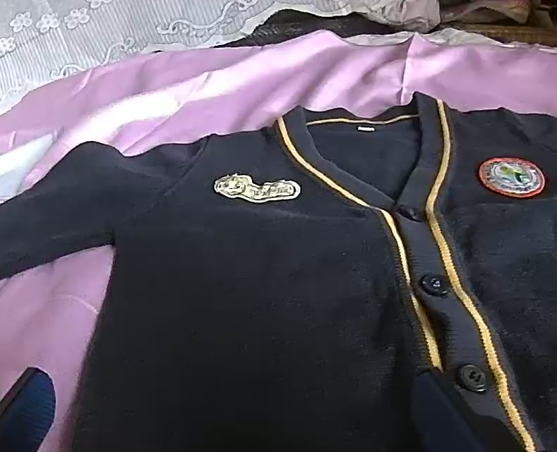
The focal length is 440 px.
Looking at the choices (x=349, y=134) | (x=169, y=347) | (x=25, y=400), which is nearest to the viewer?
(x=25, y=400)

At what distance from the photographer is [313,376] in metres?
0.171

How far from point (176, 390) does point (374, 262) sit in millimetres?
119

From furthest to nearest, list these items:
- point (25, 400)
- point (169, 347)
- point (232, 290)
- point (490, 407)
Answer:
point (232, 290), point (169, 347), point (490, 407), point (25, 400)

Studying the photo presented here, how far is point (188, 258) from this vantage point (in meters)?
0.235

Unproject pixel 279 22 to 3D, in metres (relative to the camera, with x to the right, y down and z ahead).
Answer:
(0.009, -0.330, 0.652)

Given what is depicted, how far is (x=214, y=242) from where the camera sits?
24.6 centimetres

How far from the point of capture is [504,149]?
1.019 feet

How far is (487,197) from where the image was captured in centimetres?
26.7

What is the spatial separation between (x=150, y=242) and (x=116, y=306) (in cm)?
4.9

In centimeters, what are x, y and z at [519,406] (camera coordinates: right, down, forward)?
(9.7, 6.8, 14.2)

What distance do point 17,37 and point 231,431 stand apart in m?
0.802

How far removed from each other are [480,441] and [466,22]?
2.249 ft

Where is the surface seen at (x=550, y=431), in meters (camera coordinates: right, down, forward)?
(0.107, 0.075, 0.129)

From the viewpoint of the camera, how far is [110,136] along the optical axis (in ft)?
1.306

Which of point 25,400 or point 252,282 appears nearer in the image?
point 25,400

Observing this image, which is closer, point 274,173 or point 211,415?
point 211,415

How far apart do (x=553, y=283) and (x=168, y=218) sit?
22.7 centimetres

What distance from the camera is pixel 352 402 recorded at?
15.9cm

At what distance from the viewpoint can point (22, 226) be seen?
28.4 centimetres

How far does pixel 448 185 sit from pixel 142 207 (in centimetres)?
20.7

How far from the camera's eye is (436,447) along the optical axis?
9.1cm
